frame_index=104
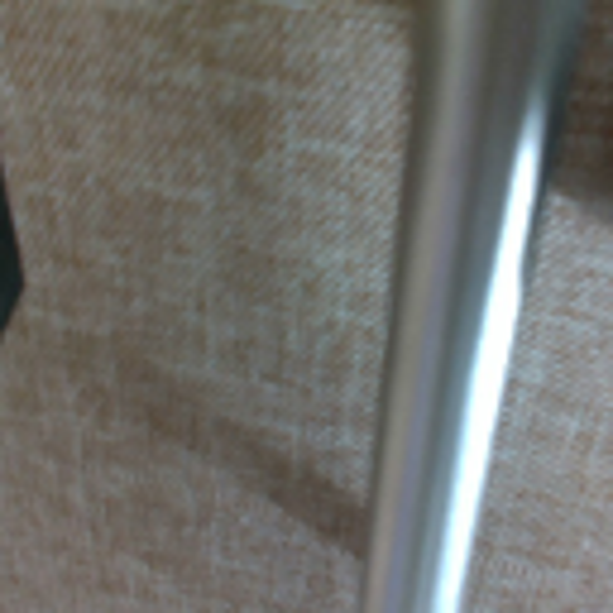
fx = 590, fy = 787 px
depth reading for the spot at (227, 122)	84 millimeters
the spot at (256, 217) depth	89 millimeters
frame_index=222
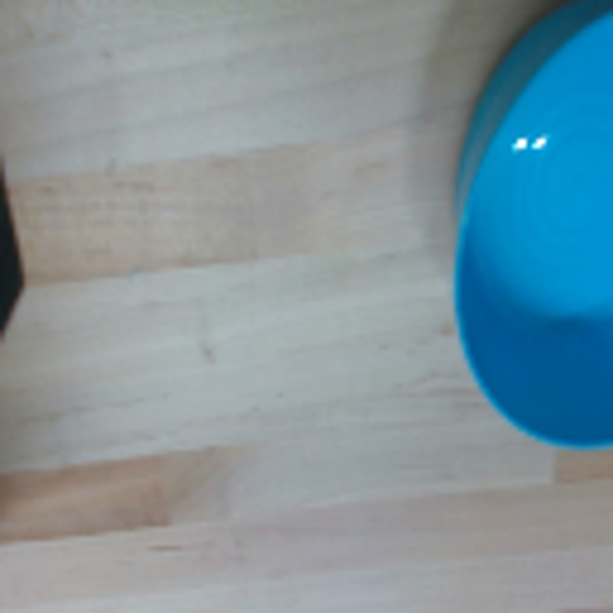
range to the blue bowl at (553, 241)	251 millimeters
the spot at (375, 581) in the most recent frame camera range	330 millimeters
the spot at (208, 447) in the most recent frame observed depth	294 millimeters
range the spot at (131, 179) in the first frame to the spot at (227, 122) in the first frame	17 millimeters
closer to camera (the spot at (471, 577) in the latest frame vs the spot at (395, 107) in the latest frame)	The spot at (395, 107) in the latest frame
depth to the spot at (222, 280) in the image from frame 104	94 millimeters
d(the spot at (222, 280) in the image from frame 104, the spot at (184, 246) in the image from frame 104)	7 millimeters
